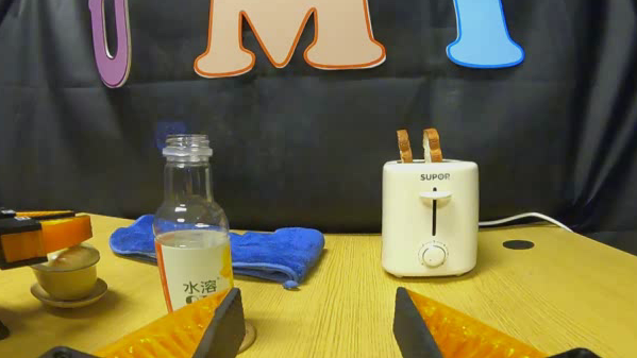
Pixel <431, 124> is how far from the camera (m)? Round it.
0.56

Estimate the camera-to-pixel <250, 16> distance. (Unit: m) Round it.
0.54

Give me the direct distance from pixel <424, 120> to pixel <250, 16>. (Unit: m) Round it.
0.41

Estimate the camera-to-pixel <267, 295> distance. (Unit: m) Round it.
0.37

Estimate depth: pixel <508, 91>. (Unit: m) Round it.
0.53

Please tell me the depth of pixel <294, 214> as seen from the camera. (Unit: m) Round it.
0.63

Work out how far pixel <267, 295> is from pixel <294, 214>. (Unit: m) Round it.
0.28

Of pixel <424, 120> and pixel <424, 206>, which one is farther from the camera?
pixel <424, 120>

